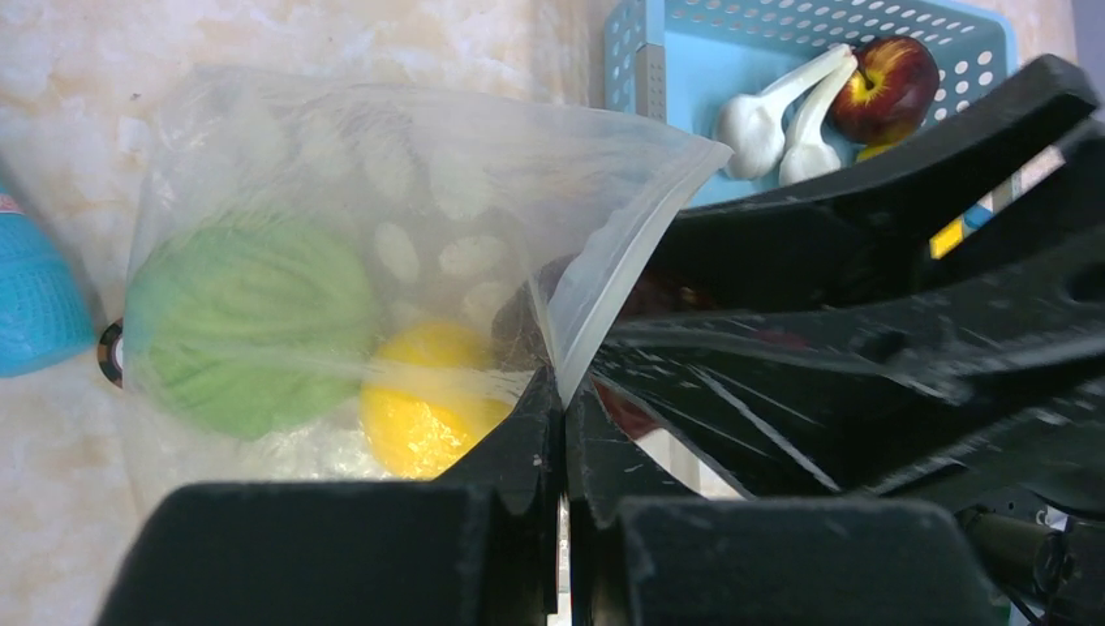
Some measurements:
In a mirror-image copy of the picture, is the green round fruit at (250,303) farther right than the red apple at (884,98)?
Yes
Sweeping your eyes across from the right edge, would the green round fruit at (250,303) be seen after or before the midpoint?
After
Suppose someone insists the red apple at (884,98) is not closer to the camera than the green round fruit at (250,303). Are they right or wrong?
Right
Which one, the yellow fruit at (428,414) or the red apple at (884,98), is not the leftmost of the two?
The red apple
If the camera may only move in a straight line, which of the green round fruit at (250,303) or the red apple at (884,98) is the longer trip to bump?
The red apple
